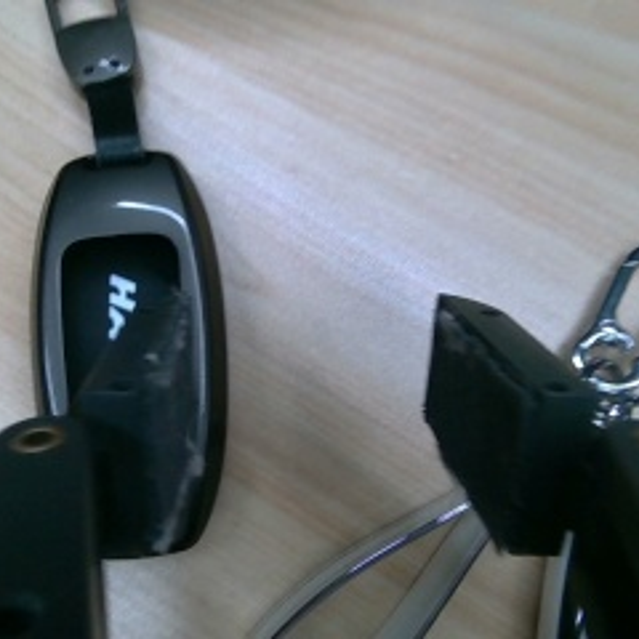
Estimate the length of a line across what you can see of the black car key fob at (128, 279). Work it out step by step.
Real size: about 3.9 cm
Opposite edges: (35, 279), (216, 279)
Size in pixels = 216 - 35 = 181 px
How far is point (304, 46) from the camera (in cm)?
15.9
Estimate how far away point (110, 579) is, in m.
0.122
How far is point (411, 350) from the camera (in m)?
0.137
